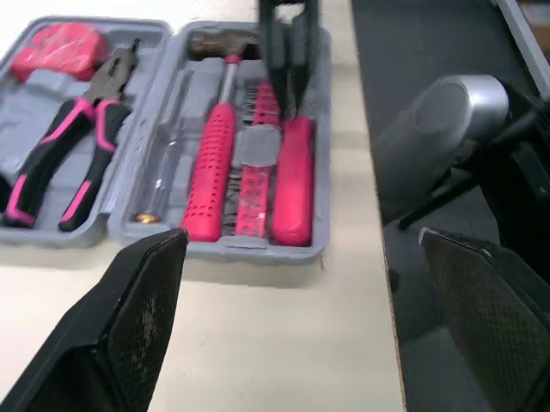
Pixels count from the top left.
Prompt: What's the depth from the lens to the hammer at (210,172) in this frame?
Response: 20 cm

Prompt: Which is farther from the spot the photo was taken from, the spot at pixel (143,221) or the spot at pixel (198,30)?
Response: the spot at pixel (198,30)

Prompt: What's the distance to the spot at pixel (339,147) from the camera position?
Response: 24 cm

